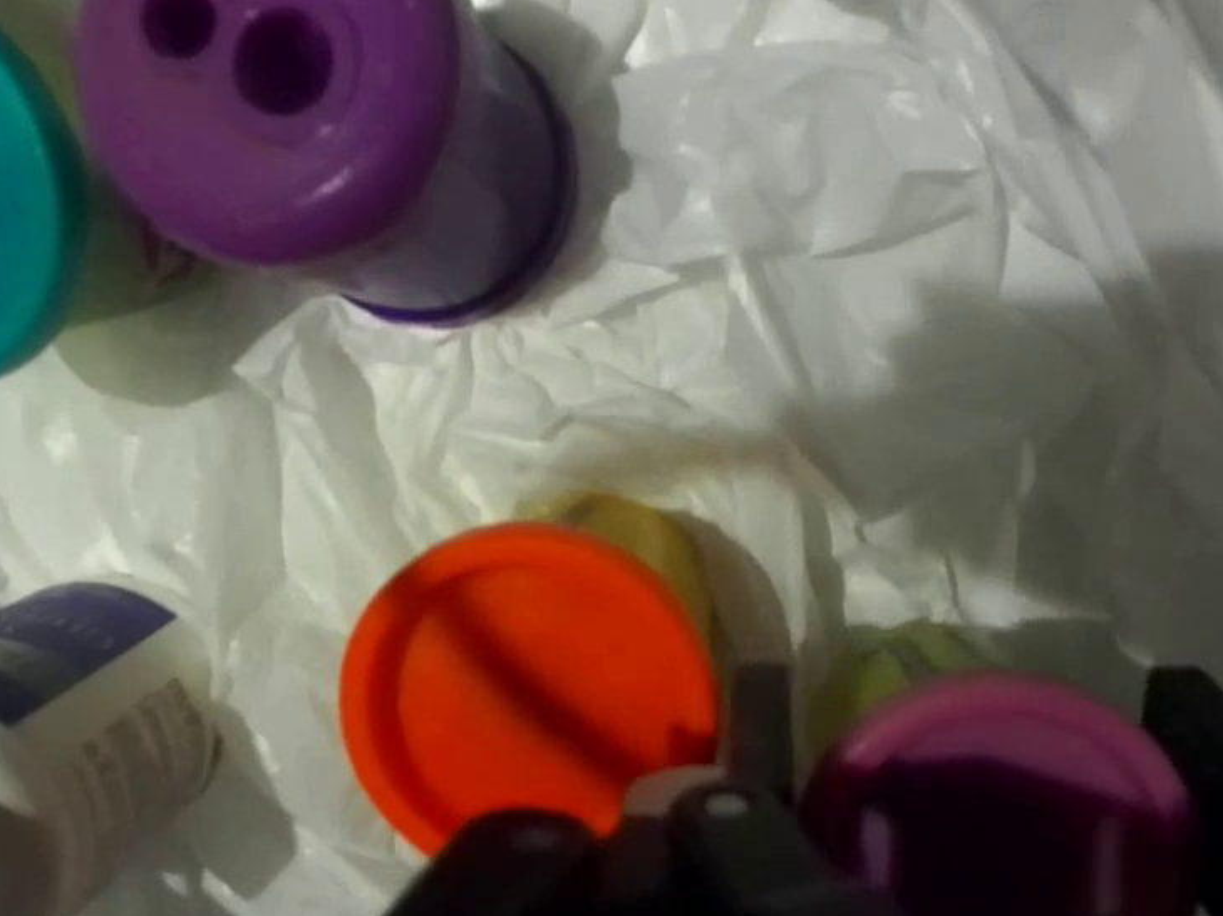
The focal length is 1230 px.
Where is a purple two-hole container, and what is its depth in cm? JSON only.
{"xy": [275, 94], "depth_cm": 13.7}
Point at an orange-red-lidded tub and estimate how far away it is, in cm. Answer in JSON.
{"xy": [526, 682], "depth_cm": 16.5}
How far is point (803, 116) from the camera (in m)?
0.18
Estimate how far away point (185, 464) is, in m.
0.21
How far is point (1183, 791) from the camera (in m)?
0.14
